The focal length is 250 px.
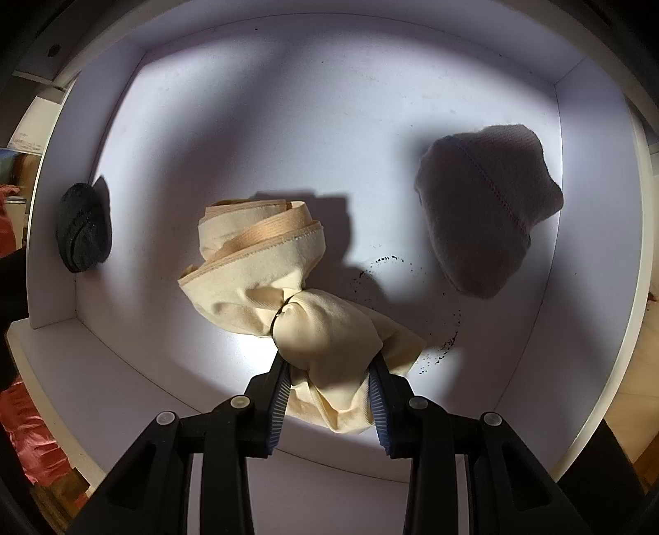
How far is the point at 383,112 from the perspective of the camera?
0.137m

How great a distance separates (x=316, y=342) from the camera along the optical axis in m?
0.098

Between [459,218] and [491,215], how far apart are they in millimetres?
18

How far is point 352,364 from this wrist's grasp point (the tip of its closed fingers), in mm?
32

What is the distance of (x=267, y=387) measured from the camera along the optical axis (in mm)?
84

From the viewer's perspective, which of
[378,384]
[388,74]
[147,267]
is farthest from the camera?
[147,267]

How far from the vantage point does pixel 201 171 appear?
163mm

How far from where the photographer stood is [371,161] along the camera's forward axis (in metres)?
0.144

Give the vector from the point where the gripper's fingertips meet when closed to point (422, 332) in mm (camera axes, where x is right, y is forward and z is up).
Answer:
(61, 25, 7)

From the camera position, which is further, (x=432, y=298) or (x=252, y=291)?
(x=432, y=298)

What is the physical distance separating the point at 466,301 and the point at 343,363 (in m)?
0.098

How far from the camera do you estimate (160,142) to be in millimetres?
167

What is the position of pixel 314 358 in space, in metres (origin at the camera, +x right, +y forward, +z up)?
(-0.005, 0.098, -0.029)

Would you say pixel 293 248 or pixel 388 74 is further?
pixel 388 74

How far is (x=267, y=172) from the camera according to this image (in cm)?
15.5

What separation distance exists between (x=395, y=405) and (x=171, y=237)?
0.641ft

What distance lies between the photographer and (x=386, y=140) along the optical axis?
140 mm

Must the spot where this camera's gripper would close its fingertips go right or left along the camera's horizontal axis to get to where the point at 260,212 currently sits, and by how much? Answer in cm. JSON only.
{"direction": "left", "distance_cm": 2.8}

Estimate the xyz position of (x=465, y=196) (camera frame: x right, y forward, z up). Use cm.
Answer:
(7.2, 11.2, 4.7)

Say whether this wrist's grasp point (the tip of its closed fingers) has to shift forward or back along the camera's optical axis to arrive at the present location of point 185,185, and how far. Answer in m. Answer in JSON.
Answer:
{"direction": "forward", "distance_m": 0.038}

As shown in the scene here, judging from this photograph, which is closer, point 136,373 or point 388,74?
point 388,74

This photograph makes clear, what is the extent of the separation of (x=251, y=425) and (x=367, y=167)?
0.148 metres

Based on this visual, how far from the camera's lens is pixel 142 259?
182mm

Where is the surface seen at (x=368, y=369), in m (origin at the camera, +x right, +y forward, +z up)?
(0.017, 0.100, -0.035)

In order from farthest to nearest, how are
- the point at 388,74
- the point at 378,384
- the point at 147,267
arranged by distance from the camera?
the point at 147,267 > the point at 388,74 > the point at 378,384

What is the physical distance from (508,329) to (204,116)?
0.288 m

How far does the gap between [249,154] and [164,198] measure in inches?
3.37
